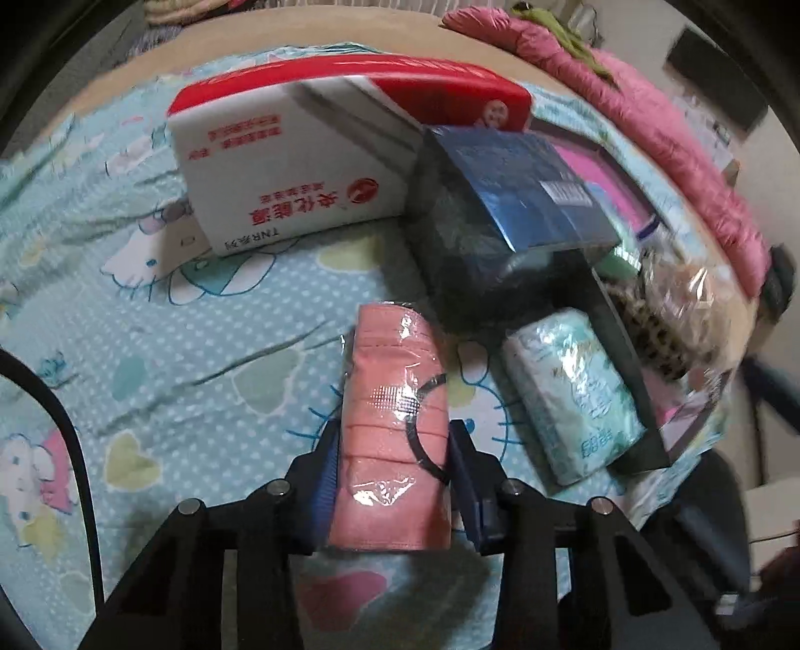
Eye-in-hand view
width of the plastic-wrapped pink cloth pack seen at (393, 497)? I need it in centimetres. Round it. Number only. 4
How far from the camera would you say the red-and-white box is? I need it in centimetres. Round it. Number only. 10
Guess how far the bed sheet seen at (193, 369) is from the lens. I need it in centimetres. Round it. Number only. 11
